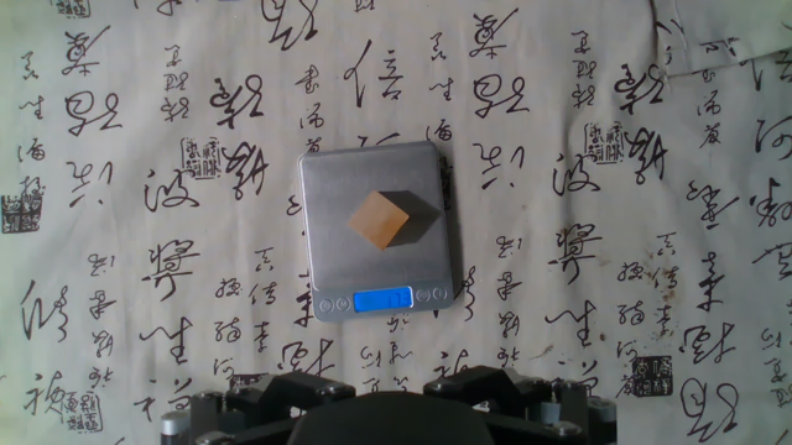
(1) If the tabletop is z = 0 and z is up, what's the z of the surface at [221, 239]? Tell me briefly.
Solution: Its height is 0mm.
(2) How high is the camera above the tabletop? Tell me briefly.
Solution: The camera is at 419mm.
